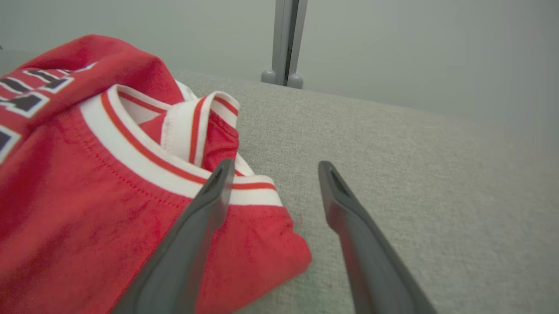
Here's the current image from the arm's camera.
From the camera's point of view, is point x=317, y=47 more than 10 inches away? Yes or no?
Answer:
yes
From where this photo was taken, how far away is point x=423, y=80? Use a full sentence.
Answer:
Point x=423, y=80 is at a depth of 19.3 inches.
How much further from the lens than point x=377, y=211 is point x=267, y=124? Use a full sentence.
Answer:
The depth of point x=267, y=124 minus the depth of point x=377, y=211 comes out to 2.3 inches.
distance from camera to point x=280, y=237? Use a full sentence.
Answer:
Point x=280, y=237 is at a depth of 3.9 inches.
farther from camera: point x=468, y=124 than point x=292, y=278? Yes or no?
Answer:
yes
